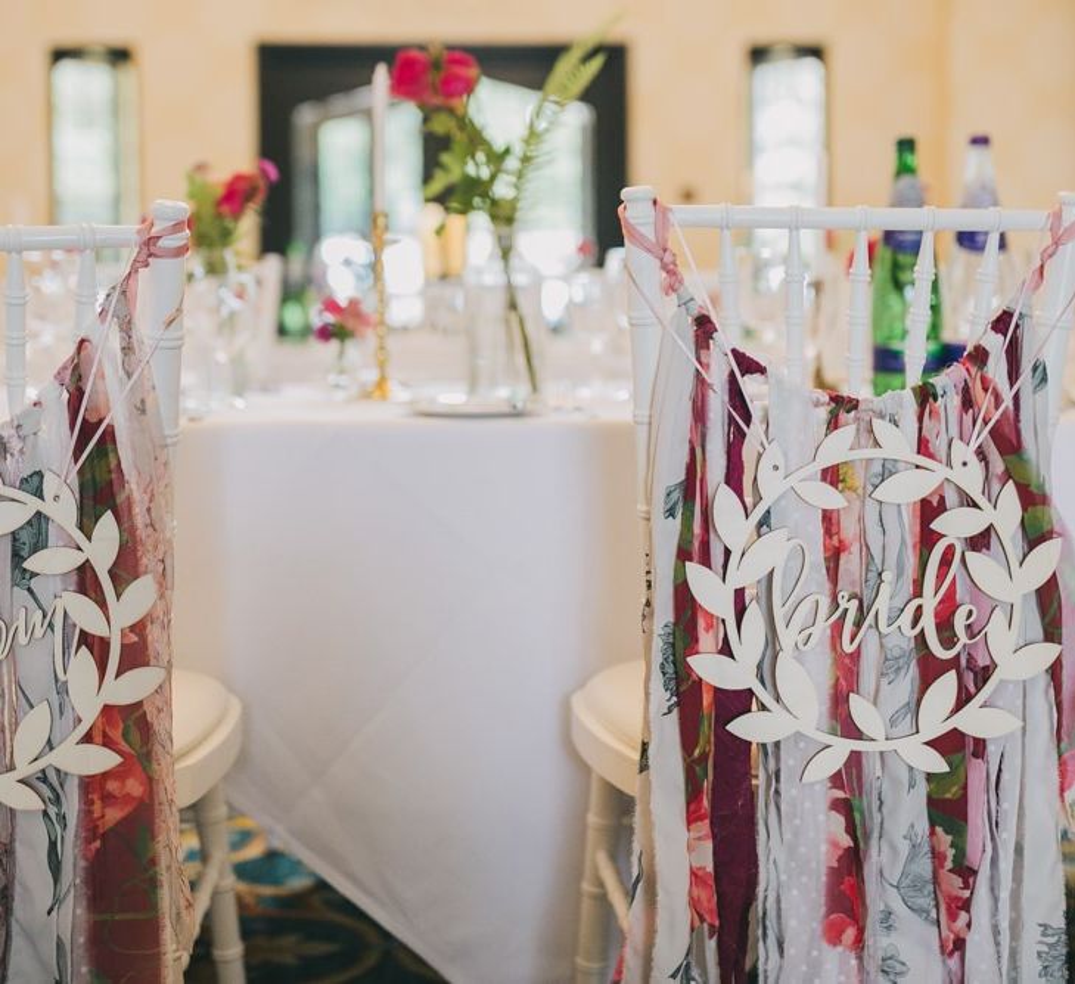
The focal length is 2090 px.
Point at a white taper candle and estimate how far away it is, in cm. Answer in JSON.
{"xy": [379, 133], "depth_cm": 238.0}
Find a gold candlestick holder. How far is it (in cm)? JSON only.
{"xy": [382, 309], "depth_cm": 246.2}
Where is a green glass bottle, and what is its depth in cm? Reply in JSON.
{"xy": [900, 285], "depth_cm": 228.1}
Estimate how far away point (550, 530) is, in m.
2.046
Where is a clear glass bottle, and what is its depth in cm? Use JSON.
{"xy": [973, 250], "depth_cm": 232.3}
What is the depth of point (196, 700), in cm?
198.8
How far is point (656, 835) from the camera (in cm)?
180.3
